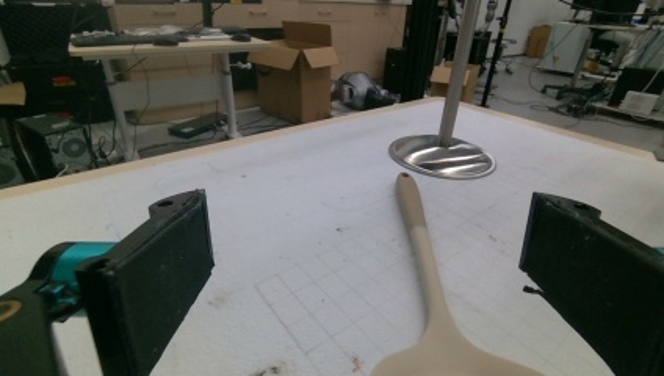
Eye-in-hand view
Operator: What distance is there between the point at (x=603, y=237) and the point at (x=246, y=290)? (in inches) No need to be exact.
Robot: 9 in
Operator: What distance is there between the point at (x=267, y=242) and the point at (x=398, y=97)? (in inches) No need to be exact.
Robot: 100 in
Operator: What distance is there between the point at (x=486, y=159) and the point at (x=625, y=80)? (in inches) No need to be exact.
Robot: 136 in
Operator: the depth at the point at (x=486, y=159)? (in inches) No need to be exact.
Robot: 19 in
Operator: I need to know which of the point at (x=398, y=97) and the point at (x=267, y=242) is farther from the camera.
Robot: The point at (x=398, y=97)
Operator: i need the depth for the point at (x=82, y=168)
(in inches) No need to be exact.
Robot: 57 in
Operator: Give the depth of the point at (x=603, y=237) relative to the camera. (in inches) No need to be exact.
Robot: 3 in
